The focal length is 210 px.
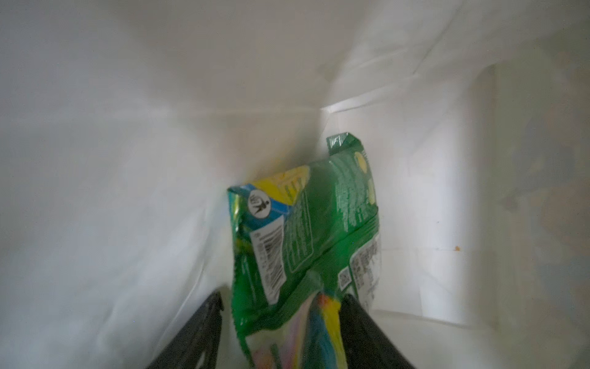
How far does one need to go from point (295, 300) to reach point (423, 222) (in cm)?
13.2

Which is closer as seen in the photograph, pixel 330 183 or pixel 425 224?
pixel 330 183

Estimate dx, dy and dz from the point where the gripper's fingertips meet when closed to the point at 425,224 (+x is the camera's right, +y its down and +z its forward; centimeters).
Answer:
(11.7, -2.0, 7.7)

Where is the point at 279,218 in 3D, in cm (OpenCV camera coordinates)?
(-0.2, 1.5, 10.0)

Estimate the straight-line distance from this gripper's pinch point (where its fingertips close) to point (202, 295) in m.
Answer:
0.038

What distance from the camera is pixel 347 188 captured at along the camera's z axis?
13.6 centimetres

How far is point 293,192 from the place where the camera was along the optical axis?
0.107m

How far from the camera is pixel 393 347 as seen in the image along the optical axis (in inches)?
2.55

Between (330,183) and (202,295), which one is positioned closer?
(202,295)

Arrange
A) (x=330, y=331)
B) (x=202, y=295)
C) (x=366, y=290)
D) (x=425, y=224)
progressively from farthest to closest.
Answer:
1. (x=425, y=224)
2. (x=366, y=290)
3. (x=330, y=331)
4. (x=202, y=295)

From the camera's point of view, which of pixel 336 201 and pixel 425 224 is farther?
pixel 425 224

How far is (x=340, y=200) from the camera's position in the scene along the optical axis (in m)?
0.132

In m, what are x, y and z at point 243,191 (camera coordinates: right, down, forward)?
(-0.018, 0.003, 0.092)

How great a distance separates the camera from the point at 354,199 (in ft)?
0.461

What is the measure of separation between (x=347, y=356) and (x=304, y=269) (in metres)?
0.039

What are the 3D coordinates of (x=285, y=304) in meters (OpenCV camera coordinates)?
(0.001, 0.056, 0.103)

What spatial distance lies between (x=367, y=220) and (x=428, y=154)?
70 mm

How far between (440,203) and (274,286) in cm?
14.8

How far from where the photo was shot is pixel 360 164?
0.145 m

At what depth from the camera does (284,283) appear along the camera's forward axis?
10.2 centimetres

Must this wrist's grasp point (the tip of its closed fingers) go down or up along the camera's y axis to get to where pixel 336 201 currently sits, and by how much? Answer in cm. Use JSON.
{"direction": "up", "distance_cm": 4.1}

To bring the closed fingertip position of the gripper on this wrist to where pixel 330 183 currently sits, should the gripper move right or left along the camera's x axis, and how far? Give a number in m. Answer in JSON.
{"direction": "right", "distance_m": 0.028}

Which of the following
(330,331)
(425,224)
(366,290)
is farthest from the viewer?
(425,224)

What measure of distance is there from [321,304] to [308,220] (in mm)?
47

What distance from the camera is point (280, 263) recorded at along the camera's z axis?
100 millimetres

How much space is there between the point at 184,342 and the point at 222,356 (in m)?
0.036

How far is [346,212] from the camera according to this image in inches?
5.36
